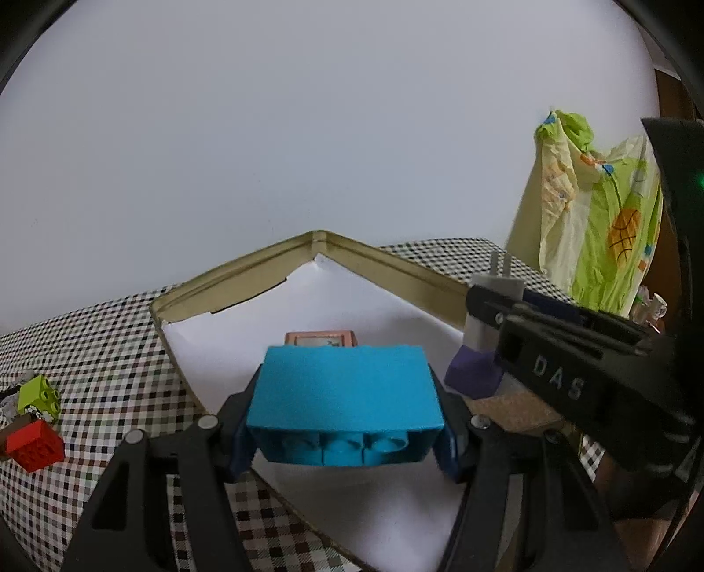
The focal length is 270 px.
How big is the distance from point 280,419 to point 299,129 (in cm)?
28.8

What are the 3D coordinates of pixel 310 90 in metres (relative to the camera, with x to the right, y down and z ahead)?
(-0.039, -0.229, 0.230)

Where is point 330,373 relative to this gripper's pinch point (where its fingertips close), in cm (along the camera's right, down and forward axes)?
(-0.5, -0.9, -3.8)

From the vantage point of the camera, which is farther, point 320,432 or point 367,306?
point 367,306

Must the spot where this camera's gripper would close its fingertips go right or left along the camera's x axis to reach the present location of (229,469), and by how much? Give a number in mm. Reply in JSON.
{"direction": "left", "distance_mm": 33}

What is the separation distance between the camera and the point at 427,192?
360 mm

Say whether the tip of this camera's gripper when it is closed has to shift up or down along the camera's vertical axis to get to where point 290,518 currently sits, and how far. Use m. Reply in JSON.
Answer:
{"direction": "down", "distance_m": 0.081}

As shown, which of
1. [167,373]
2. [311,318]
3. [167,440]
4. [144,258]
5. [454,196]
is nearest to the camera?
[167,440]

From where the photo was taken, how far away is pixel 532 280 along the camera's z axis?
1.067 feet

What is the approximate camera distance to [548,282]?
32.8 centimetres

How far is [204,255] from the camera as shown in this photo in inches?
11.52

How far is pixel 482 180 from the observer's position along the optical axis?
379mm

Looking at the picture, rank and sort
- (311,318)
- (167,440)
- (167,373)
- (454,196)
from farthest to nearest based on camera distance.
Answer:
(454,196) > (311,318) > (167,373) > (167,440)

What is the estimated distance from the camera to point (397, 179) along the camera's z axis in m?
0.332

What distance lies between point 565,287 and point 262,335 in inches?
24.05

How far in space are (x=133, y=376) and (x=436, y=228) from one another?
43.7 cm

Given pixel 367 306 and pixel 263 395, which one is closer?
pixel 263 395

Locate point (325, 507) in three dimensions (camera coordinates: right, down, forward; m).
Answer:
(-0.011, 0.109, 0.111)

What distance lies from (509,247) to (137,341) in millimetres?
644

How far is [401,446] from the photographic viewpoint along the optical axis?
0.249 feet

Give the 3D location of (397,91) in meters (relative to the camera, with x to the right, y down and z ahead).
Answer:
(0.064, -0.257, 0.258)

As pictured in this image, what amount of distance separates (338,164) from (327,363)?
0.270 m

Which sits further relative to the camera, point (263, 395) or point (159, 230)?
point (159, 230)

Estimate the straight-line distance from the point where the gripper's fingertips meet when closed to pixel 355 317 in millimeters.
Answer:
110

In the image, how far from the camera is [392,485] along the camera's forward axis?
12.2cm

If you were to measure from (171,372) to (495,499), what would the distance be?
224 mm

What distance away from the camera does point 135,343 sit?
19.9cm
